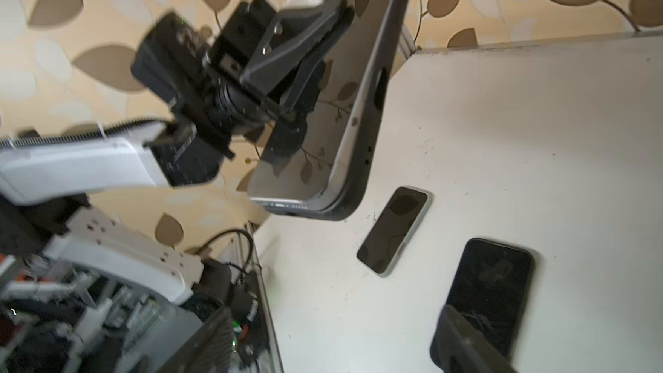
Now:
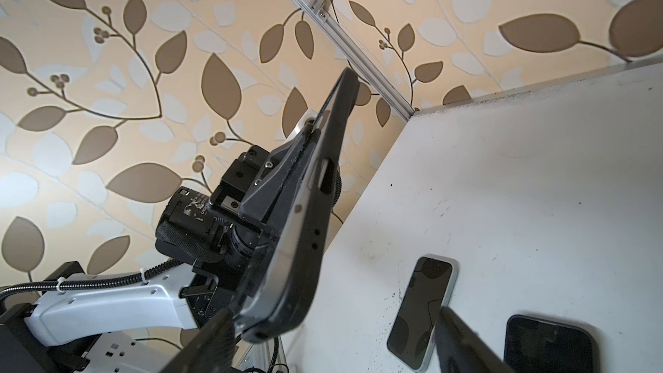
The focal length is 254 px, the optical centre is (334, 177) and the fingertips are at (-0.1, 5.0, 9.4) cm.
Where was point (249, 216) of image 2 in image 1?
[254, 87]
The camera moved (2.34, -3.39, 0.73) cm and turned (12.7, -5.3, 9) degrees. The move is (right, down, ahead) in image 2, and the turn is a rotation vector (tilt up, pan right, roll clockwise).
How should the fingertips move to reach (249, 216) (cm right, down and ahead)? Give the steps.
Match in image 1: (254, 87)
Lens distortion: small, but non-square pixels can throw off triangulation
Depth by eye: about 20.0 cm
Right of the camera: about -6.7 cm
Down from the camera: about 2.8 cm
From the fingertips = (right, down, depth) - fingertips = (-6.7, 2.8, 20.0) - (-0.1, 5.0, 9.4) = (-6.6, -2.2, 10.6) cm
If I closed now, would that point be between the fingertips? no
